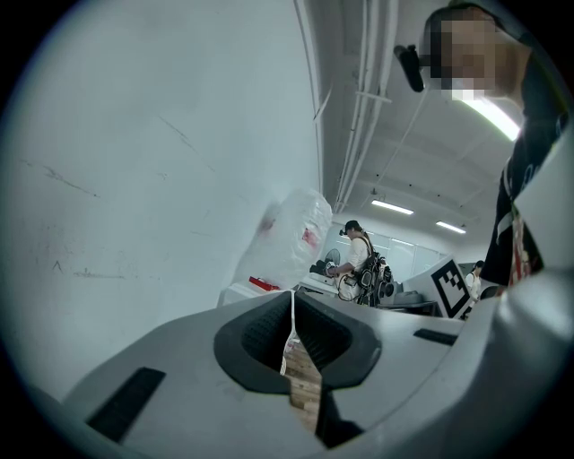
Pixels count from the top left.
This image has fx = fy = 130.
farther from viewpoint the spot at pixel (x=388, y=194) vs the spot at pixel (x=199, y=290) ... the spot at pixel (x=388, y=194)
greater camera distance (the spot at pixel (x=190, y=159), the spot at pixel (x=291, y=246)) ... the spot at pixel (x=291, y=246)
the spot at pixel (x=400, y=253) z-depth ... 375.8 centimetres
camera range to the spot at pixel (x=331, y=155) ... 237.6 centimetres
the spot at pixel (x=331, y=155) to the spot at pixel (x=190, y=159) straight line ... 269.0 centimetres
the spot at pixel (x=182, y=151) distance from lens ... 21.1 centimetres
